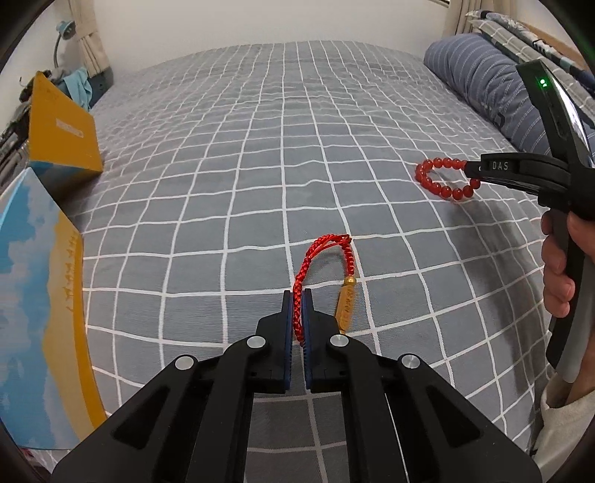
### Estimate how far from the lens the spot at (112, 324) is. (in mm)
~133 mm

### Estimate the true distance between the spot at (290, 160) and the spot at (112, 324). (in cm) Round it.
~24 cm

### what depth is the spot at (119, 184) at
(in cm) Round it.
~24 cm

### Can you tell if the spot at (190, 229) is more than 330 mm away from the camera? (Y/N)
N

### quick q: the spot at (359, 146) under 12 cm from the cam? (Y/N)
N

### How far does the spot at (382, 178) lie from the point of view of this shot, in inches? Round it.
~9 in

